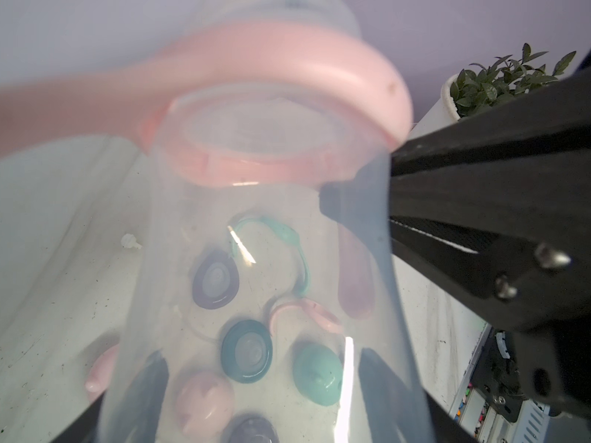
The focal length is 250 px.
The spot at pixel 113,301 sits 11.6 in from the camera.
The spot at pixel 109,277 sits 11.8 in from the camera.
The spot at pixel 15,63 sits 11.8 in from the camera.
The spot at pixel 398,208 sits 3.5 in from the camera.
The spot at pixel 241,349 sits 7.9 in from the camera.
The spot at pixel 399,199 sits 3.4 in from the camera.
